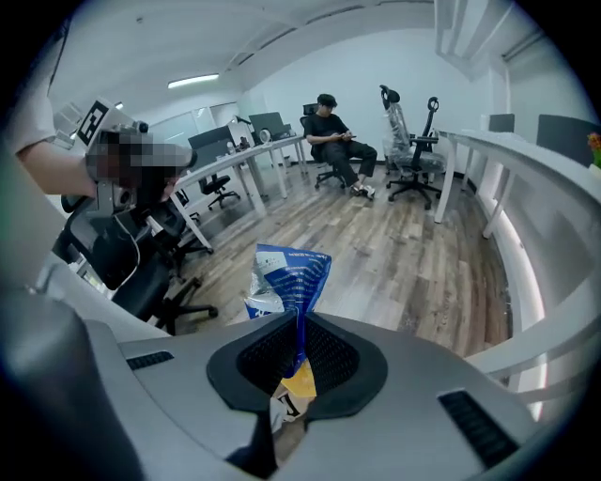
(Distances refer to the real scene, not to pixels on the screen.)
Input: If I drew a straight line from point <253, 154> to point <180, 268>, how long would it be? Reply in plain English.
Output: About 1421 millimetres, straight-line.
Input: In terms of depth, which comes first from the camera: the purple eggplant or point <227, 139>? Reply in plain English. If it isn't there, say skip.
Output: skip
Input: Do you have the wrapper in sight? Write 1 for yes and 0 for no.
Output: 1
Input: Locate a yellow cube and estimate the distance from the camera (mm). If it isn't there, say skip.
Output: skip
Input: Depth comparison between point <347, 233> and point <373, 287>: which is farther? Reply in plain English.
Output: Probably point <347, 233>.
